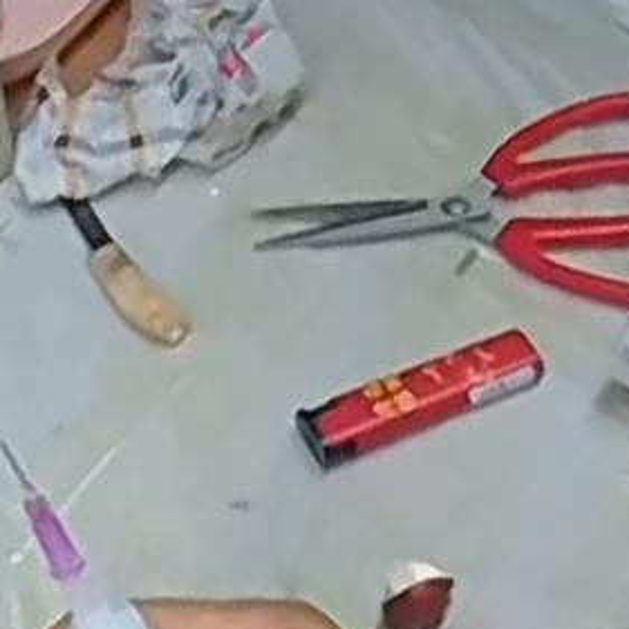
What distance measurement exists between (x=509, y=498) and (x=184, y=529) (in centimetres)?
9.4

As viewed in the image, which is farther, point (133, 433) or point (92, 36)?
point (92, 36)

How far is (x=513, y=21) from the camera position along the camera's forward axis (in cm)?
60.4

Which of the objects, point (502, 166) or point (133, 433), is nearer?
point (133, 433)

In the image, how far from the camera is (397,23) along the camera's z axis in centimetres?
59.6

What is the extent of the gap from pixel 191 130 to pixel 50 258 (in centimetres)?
6.8

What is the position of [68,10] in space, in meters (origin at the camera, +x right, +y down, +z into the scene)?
(-0.101, -0.125, 0.614)

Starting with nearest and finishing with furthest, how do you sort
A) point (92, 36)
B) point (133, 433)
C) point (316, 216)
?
1. point (133, 433)
2. point (316, 216)
3. point (92, 36)

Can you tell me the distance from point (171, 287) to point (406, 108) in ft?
0.404

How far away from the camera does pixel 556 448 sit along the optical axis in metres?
0.459

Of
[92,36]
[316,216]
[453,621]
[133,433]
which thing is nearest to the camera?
[453,621]

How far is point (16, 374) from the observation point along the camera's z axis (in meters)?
0.485

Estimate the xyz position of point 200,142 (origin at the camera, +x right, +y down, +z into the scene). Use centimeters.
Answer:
(-4.0, -6.1, 53.6)

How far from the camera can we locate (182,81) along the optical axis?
1.785ft

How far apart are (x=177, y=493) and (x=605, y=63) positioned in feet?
0.818

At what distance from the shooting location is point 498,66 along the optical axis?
23.01 inches

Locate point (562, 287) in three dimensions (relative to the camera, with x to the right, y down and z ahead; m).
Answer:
(0.081, -0.009, 0.499)

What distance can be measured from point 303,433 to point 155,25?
190 mm

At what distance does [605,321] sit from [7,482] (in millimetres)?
191

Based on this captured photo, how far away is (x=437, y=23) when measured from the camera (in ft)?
1.970

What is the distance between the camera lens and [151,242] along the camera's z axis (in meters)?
0.518

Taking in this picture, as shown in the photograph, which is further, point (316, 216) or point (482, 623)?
point (316, 216)

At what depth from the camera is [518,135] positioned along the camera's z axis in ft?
1.795
